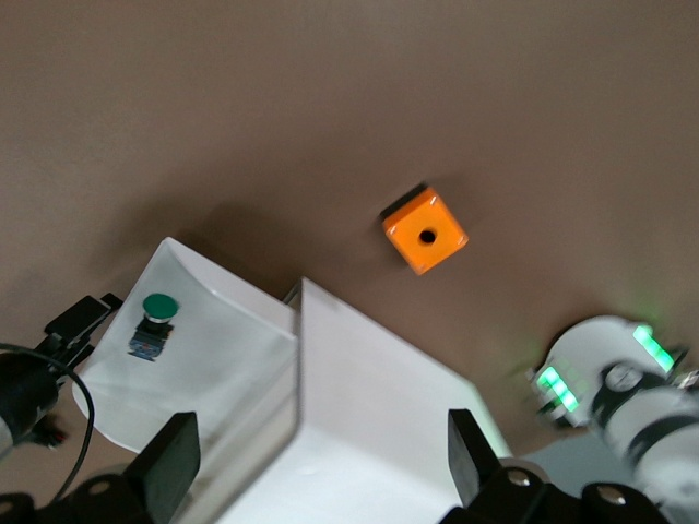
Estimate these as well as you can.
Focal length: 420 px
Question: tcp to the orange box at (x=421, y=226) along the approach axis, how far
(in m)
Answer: Still 0.352 m.

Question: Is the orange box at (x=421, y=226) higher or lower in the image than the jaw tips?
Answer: The orange box at (x=421, y=226) is higher in the image.

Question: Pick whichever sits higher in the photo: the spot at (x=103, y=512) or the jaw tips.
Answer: The jaw tips are higher in the photo.

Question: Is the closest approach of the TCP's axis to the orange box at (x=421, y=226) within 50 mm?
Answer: nope

